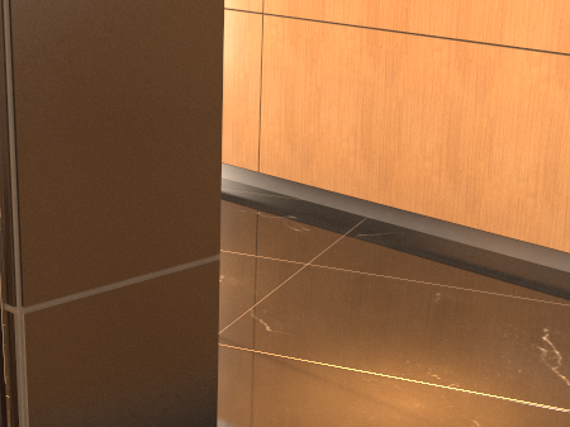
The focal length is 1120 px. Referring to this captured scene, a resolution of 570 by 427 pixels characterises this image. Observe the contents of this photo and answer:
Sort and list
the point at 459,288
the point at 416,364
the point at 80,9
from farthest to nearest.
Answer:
the point at 459,288 → the point at 416,364 → the point at 80,9

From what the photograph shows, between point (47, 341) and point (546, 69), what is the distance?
138 inches

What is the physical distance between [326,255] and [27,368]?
11.2ft

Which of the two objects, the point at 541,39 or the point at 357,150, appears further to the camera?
the point at 357,150

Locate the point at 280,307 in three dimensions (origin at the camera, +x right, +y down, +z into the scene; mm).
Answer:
(-17, 364, 4340)

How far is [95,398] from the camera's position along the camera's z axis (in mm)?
1752

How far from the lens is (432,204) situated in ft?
17.3

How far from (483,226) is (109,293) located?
11.7 feet

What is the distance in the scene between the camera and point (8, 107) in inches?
60.6

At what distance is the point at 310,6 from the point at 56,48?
162 inches

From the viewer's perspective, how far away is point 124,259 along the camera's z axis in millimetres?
1738

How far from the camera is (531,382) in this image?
147 inches

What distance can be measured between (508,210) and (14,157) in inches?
145

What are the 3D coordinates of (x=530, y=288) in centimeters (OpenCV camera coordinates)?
(102, 31, 466)

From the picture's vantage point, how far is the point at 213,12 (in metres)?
1.77

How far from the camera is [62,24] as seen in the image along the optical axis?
5.14 feet

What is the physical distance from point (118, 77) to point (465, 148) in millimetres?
3591

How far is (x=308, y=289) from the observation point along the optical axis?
455 centimetres

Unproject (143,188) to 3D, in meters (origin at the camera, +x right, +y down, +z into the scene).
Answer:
(-0.22, -0.04, 1.74)

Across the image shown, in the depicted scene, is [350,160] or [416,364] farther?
[350,160]

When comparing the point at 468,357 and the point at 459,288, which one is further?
the point at 459,288

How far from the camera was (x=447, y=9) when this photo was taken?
5025mm

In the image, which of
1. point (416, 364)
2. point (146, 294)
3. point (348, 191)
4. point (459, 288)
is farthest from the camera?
point (348, 191)
